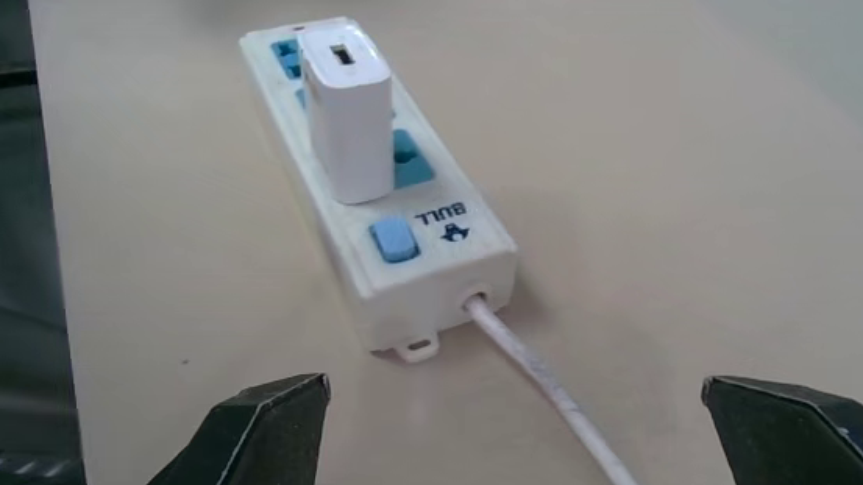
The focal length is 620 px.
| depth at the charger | 7.4 inches |
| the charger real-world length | 2.4 inches |
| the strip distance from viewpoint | 7.8 inches |
